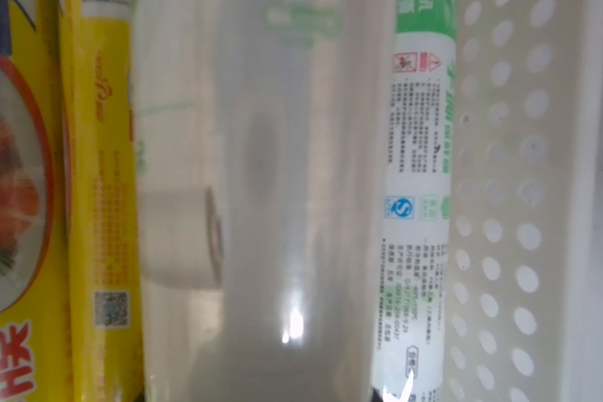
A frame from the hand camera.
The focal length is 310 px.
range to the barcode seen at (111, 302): 3.7 inches
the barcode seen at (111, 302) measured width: 0.4 inches
